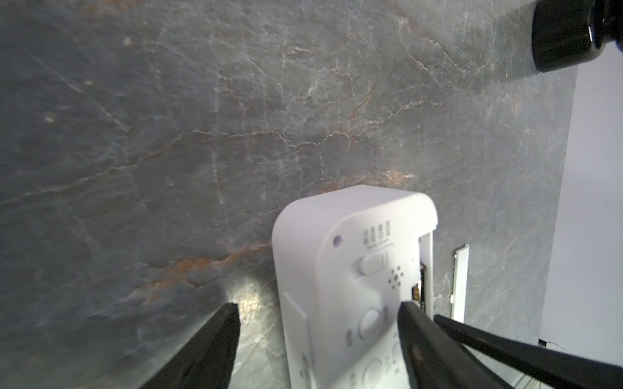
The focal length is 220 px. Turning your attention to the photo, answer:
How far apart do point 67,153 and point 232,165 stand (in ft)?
0.173

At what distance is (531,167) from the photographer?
333 mm

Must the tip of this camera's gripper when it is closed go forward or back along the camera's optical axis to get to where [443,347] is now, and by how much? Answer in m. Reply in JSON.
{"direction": "back", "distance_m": 0.027}

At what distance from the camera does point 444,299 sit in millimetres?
220

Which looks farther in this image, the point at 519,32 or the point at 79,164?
the point at 519,32

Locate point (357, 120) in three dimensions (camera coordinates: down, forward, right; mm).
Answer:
(-43, 139, 28)

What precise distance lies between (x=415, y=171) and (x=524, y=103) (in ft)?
0.825

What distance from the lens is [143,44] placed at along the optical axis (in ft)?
0.264

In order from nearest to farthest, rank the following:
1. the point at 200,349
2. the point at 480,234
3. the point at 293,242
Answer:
1. the point at 200,349
2. the point at 293,242
3. the point at 480,234

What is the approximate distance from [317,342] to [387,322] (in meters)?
0.034

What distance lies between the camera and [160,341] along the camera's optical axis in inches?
3.60

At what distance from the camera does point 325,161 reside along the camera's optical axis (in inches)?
5.05

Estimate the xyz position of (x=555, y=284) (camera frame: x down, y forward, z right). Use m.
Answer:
(0.182, 0.457, 0.507)

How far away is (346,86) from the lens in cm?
13.1

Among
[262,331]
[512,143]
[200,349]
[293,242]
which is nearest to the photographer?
[200,349]

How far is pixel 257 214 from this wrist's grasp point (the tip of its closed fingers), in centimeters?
5.1

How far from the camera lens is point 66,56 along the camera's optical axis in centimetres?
7.1

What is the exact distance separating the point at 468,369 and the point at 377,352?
1.58 inches

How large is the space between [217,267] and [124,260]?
0.112 ft

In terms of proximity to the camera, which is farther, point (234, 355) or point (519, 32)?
point (519, 32)

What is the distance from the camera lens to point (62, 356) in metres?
0.076

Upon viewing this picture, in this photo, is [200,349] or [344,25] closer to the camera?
[200,349]

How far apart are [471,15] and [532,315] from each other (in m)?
0.508

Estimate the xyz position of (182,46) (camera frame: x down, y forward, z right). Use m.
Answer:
(-0.054, 0.087, -0.052)

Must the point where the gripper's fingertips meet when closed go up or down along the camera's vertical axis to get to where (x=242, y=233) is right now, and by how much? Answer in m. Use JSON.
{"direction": "up", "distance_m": 0.031}

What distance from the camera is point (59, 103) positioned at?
71 millimetres

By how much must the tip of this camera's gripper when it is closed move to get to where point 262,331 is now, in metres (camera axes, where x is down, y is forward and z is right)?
(0.019, 0.021, -0.027)
